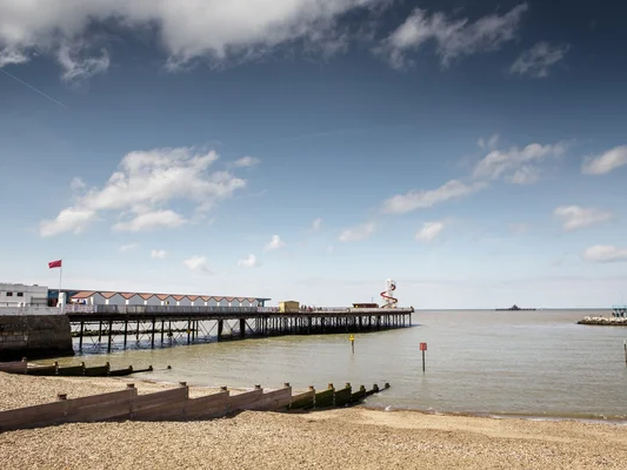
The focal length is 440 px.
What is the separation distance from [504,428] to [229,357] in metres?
30.9

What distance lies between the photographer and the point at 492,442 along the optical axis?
1570 centimetres

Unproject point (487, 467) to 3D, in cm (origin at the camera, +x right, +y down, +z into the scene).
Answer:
(477, 638, 1209)

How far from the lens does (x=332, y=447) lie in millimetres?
12935

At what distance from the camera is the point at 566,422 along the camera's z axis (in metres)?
21.0

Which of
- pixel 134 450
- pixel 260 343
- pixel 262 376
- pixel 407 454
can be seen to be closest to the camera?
pixel 134 450

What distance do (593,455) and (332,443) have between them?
8.61 m

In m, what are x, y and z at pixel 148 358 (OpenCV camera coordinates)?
(-15.96, 12.06, 42.61)

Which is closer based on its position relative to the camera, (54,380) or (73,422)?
(73,422)

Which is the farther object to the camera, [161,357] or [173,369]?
[161,357]

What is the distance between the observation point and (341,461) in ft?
37.9

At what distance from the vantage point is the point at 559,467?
1254 centimetres

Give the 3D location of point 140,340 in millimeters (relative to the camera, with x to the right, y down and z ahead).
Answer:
(-26816, 16376, 68186)

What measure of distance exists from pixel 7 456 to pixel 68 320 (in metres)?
36.7

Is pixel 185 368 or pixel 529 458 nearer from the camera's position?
pixel 529 458

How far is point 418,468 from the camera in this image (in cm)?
1151

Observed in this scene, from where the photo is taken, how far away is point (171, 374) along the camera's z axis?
109ft

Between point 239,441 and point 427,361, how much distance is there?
35.3m

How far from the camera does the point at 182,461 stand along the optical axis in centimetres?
1041

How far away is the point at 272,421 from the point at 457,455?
643cm

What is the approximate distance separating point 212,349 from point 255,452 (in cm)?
4344

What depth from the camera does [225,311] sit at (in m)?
65.9

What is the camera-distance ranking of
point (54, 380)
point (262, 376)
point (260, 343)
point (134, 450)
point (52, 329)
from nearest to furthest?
point (134, 450) < point (54, 380) < point (262, 376) < point (52, 329) < point (260, 343)
